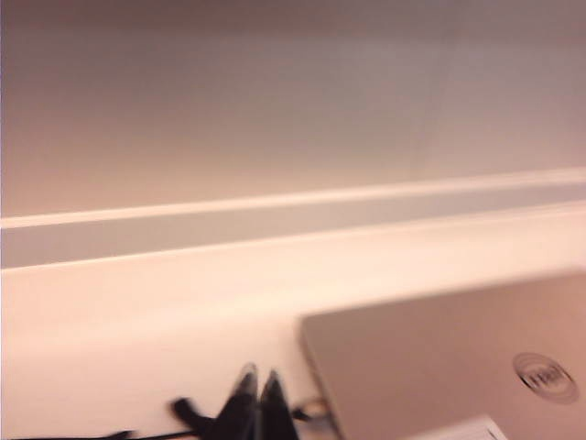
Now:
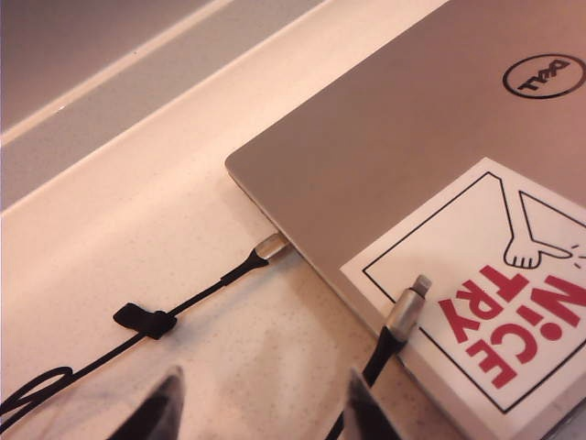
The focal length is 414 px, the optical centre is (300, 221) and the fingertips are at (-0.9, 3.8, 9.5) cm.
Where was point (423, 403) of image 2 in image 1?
out of view
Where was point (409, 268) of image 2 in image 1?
out of view
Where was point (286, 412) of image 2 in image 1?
out of view
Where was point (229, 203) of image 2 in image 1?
[285, 350]
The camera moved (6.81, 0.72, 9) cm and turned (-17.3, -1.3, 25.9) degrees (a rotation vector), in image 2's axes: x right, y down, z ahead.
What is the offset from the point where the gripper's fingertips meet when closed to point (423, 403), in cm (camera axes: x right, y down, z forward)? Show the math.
Same point in image 1: out of view, so can't triangulate
Estimated depth ≈ 16.3 cm
Right of the camera = (x − centre x) × depth ÷ focal length = (423 − 300) × 16.3 ÷ 414 = 4.8 cm
Down from the camera = (y − centre y) × depth ÷ focal length = (403 − 221) × 16.3 ÷ 414 = 7.2 cm
From the fingertips = (right, down, depth) − fingertips = (4.8, 7.2, 16.3) − (-0.9, 3.8, 9.5) = (5.7, 3.4, 6.8) cm
Between the fingers? no
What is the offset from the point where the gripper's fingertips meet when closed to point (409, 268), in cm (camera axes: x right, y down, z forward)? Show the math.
Same point in image 1: out of view, so can't triangulate
Estimated depth ≈ 17.9 cm
Right of the camera = (x − centre x) × depth ÷ focal length = (409 − 300) × 17.9 ÷ 414 = 4.7 cm
Down from the camera = (y − centre y) × depth ÷ focal length = (268 − 221) × 17.9 ÷ 414 = 2.0 cm
From the fingertips = (right, down, depth) − fingertips = (4.7, 2.0, 17.9) − (-0.9, 3.8, 9.5) = (5.6, -1.8, 8.4) cm
Between the fingers? no
